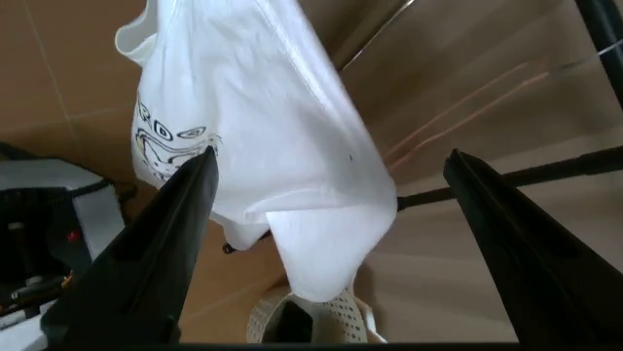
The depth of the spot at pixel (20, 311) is 78.2 centimetres.
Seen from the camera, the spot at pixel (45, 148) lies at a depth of 106.0 centimetres.
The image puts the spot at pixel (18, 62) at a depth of 106.8 centimetres.
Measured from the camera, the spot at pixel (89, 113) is 113.3 centimetres away.
